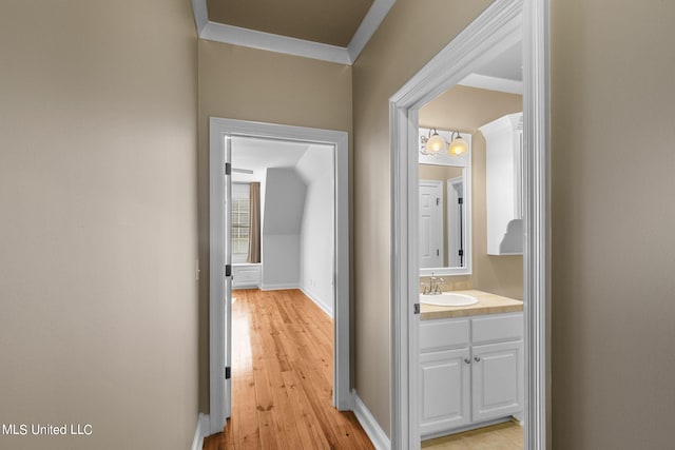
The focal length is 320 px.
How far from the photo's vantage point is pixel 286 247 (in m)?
7.47

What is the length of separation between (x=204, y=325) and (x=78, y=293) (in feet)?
5.53

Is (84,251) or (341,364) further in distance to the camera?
(341,364)

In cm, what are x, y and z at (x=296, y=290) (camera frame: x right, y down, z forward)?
(-92, 149, 737)

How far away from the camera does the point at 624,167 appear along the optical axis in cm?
74

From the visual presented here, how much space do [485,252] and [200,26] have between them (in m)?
2.69

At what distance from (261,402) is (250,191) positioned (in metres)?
5.65

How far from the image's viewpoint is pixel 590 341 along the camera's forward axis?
0.81m

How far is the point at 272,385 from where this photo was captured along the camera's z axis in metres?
2.83

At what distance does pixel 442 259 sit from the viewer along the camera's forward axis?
2.73 m

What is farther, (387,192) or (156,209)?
(387,192)

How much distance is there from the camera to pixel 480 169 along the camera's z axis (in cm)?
274

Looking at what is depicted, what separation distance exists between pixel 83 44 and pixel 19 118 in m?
0.28

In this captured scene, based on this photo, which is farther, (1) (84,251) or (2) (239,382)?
(2) (239,382)

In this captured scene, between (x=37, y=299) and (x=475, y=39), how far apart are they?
143 centimetres

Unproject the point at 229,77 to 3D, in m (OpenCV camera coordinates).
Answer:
(-0.74, -1.01, 2.22)

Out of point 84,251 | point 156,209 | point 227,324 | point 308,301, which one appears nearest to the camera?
point 84,251

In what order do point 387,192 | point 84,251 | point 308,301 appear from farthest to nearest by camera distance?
point 308,301, point 387,192, point 84,251

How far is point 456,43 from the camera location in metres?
1.28

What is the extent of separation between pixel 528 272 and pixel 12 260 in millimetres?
1130

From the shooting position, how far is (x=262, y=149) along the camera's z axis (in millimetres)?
4891

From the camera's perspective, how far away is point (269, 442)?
6.72ft

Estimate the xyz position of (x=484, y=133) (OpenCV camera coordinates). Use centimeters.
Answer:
(124, -77, 272)
